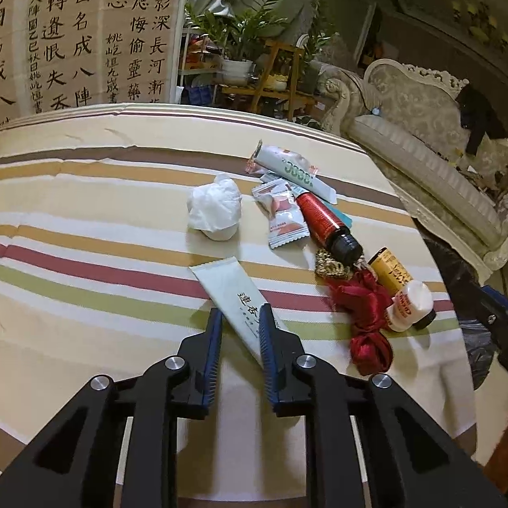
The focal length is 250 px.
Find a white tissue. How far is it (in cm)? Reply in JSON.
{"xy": [214, 205], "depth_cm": 15.4}
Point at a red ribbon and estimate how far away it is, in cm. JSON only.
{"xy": [360, 293], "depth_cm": 13.4}
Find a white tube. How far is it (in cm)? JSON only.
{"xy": [225, 280], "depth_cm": 13.7}
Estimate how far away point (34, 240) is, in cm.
14.2
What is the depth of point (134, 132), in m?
0.268
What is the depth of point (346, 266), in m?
0.165
